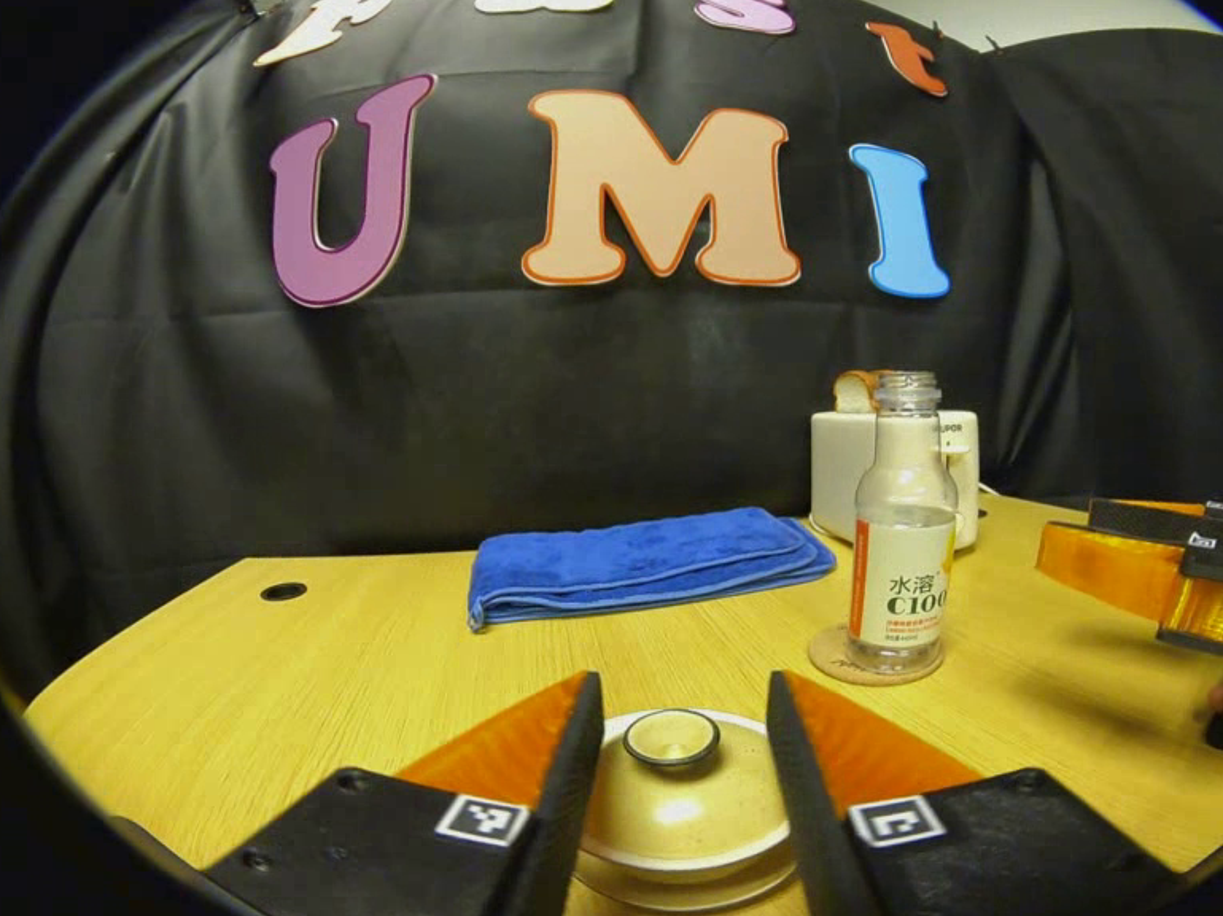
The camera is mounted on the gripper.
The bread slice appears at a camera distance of 52cm.
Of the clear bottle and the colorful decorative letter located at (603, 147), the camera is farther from the colorful decorative letter.
